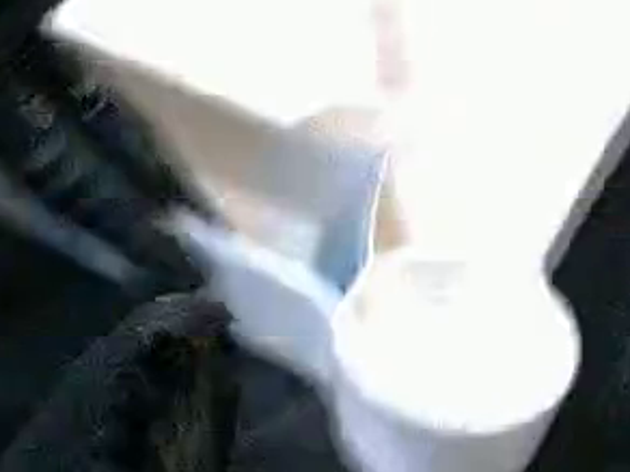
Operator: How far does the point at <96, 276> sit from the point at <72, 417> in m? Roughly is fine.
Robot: 0.19
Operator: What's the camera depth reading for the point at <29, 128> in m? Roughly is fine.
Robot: 0.24
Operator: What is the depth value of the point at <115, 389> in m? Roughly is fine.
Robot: 0.08
